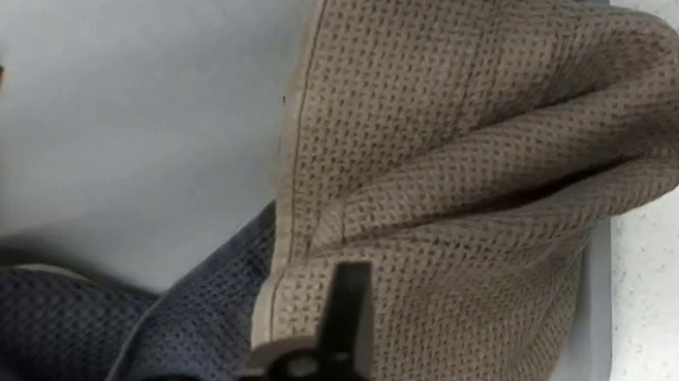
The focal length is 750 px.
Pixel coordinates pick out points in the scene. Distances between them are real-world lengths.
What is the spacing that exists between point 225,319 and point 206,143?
0.076 m

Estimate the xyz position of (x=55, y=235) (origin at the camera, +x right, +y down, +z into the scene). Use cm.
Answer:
(-11.8, 1.9, 33.4)

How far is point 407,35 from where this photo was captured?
0.896ft

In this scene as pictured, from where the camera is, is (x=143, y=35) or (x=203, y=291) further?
(x=203, y=291)

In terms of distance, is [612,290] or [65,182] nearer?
[65,182]

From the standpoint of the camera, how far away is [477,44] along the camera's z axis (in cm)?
27.4

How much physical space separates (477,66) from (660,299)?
21.2 centimetres

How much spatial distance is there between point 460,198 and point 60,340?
0.172 m

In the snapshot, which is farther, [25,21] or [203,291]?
[203,291]

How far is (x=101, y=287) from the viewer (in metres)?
0.330

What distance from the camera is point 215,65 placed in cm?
31.7

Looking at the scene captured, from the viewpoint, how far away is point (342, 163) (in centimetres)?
28.1

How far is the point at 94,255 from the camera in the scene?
0.340 meters

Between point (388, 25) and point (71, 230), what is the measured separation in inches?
6.40

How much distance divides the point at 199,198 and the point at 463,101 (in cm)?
12.7

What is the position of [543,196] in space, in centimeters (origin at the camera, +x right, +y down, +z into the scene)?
(7.8, 0.2, 28.2)

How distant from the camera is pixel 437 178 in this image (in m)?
0.268

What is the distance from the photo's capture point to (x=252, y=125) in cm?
32.8

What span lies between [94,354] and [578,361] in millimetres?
241

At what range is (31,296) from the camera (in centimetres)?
30.7

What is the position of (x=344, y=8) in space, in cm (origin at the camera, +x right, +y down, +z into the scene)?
(0.2, -6.5, 27.3)

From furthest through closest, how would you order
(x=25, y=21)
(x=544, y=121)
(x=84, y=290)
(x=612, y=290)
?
(x=612, y=290) > (x=84, y=290) > (x=25, y=21) > (x=544, y=121)

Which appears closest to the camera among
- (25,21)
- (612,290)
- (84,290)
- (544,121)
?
(544,121)
